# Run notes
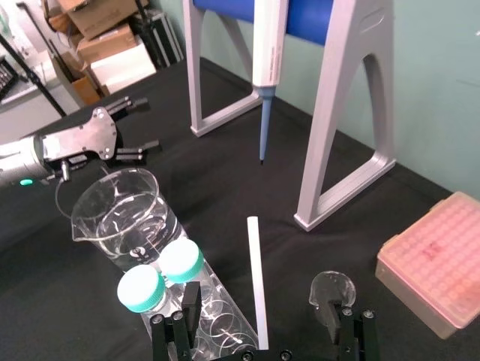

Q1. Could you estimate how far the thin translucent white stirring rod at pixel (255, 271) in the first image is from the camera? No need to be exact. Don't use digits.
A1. One hundred ninety-three millimetres

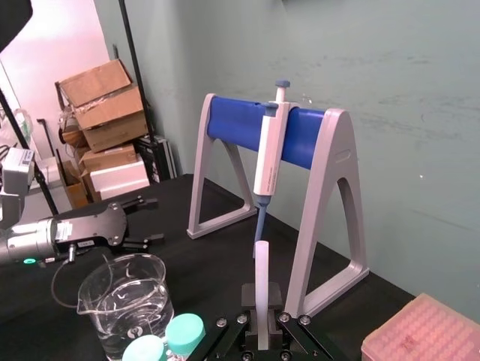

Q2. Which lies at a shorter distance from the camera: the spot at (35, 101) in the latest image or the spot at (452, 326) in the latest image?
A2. The spot at (452, 326) in the latest image

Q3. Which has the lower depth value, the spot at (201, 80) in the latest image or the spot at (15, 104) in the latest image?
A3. The spot at (201, 80) in the latest image

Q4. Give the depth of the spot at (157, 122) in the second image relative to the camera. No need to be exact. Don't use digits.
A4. One thousand eight hundred fifty-four millimetres

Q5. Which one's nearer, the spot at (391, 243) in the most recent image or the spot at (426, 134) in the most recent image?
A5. The spot at (426, 134) in the most recent image

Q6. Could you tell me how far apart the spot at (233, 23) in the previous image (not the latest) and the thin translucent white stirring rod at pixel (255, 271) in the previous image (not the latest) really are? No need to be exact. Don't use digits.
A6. Four hundred twelve millimetres

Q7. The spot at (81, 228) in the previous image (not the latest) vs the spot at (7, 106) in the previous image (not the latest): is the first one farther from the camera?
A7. No

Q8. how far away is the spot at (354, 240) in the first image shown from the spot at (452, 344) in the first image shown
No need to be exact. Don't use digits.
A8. One hundred twenty-seven millimetres

